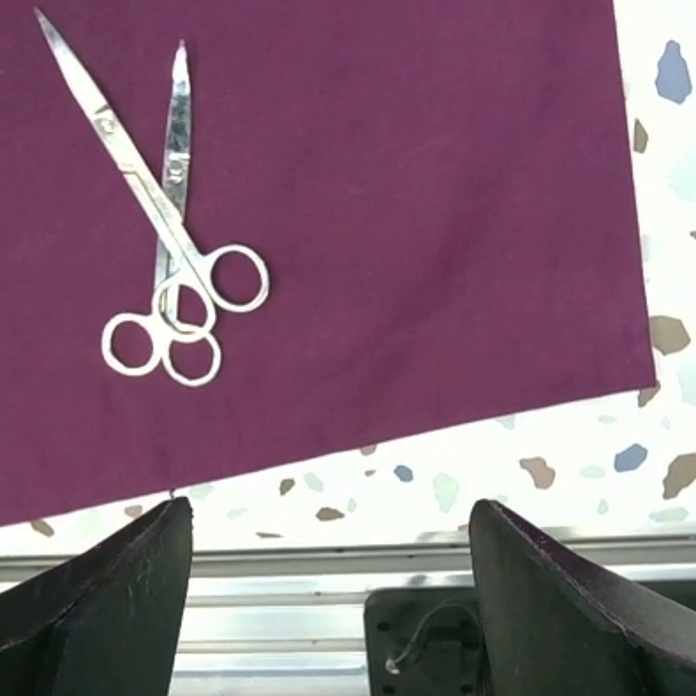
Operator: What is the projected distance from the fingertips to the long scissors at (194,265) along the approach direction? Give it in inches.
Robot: 6.3 inches.
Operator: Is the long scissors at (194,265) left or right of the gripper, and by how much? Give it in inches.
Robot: Left: 2.3 inches.
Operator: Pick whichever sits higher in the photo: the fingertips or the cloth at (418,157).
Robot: The cloth at (418,157).
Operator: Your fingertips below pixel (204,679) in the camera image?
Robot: No.
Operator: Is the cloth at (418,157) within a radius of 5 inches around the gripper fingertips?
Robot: No.
